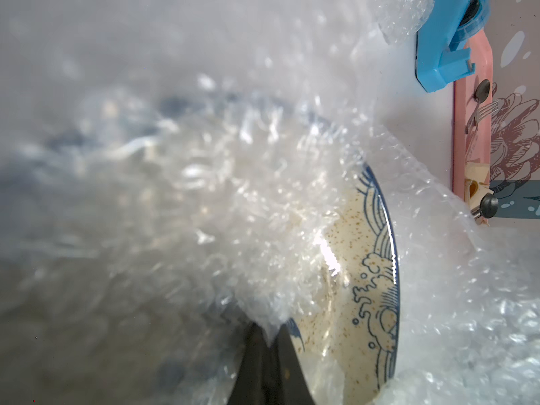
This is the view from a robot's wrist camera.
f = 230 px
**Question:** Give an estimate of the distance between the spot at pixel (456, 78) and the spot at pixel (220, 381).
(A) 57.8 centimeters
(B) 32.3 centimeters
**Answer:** (B)

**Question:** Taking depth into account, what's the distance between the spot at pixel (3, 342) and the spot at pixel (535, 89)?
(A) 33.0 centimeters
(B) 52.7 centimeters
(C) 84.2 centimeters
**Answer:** (C)

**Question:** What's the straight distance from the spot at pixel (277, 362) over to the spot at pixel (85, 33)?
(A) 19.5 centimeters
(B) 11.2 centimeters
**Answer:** (B)

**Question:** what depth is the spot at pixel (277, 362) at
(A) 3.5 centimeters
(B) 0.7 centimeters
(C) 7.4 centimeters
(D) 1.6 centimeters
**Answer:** (C)

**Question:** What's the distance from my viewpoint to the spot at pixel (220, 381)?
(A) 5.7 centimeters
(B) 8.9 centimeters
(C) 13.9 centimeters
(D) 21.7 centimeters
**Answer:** (B)

